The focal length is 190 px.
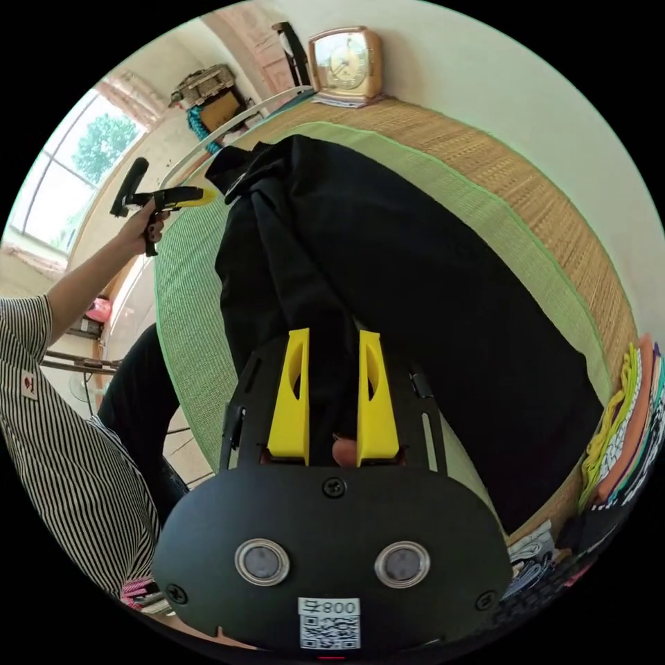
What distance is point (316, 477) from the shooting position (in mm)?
46

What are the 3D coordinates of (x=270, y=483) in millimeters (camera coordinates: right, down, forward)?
(-18, 41, 44)

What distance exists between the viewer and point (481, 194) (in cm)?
18.7

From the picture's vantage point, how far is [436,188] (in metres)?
0.205

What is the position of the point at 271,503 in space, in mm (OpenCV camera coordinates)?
(-17, 44, 39)

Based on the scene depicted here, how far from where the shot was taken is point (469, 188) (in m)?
0.193

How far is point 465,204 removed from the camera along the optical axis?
19.2 cm

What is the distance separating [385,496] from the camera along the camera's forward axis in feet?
0.136

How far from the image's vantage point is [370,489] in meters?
0.043

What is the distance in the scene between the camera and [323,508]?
3.9 centimetres

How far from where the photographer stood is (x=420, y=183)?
8.33 inches

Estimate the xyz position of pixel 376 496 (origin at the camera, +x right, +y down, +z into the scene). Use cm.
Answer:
(1.1, 4.3, 4.2)
